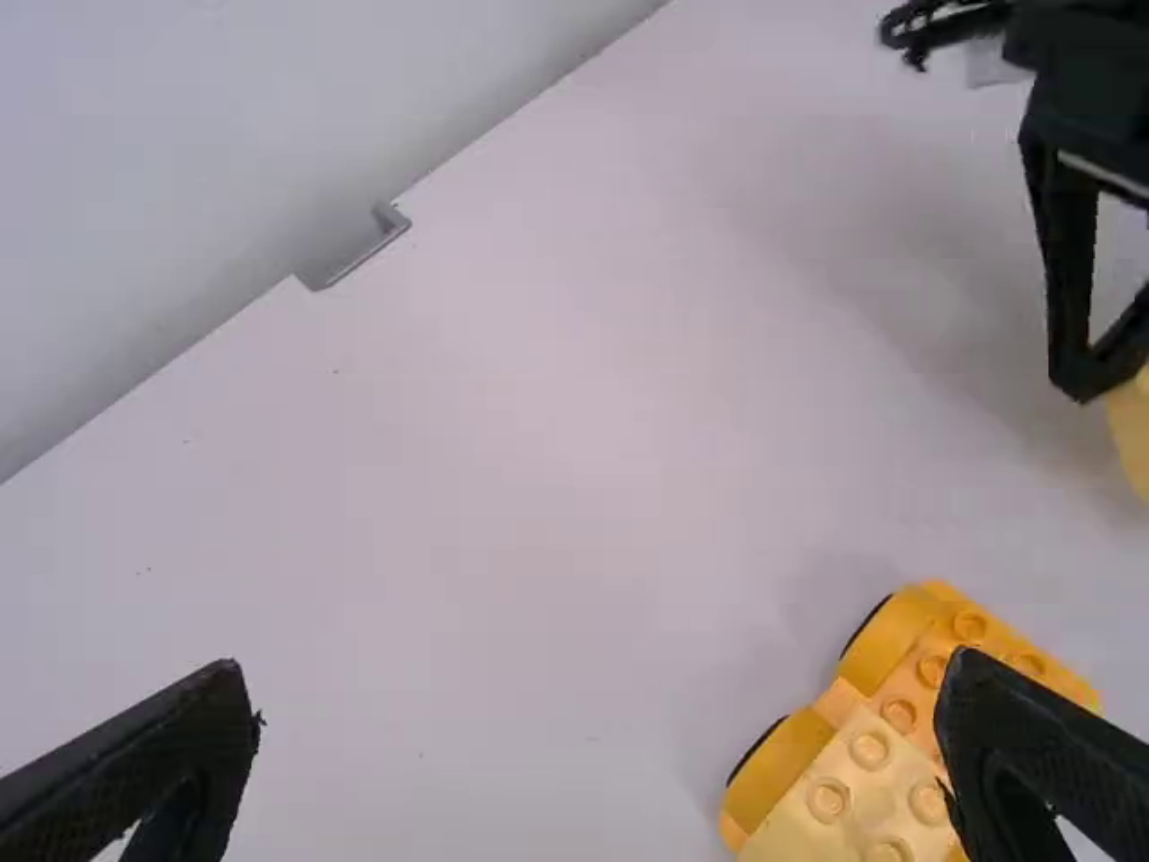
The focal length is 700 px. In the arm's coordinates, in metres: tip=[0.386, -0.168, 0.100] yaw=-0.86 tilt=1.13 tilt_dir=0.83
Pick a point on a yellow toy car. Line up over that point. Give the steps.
Yellow toy car: at (839, 780)
Spot straight below the gripper: (705, 838)
Offset right in the picture: about 0.036 m
Offset up in the picture: about 0.006 m
Picture right, in the arm's axes = (cos(yaw), sin(yaw)) = (cos(-0.86), sin(-0.86)) = (0.652, -0.758)
Picture up, in the arm's axes = (-sin(yaw), cos(yaw)) = (0.758, 0.652)
Move = offset right * picture right + offset up * picture up = 0.036 * (0.652, -0.758) + 0.006 * (0.758, 0.652) = (0.028, -0.023) m
Goal = tip + move = (0.386, -0.168) + (0.028, -0.023) = (0.414, -0.191) m
Distance to move = sqrt(0.028^2 + (-0.023)^2) = 0.036 m
Lined up before the move (within 0.02 m)? 0.036 >= 0.02, so no
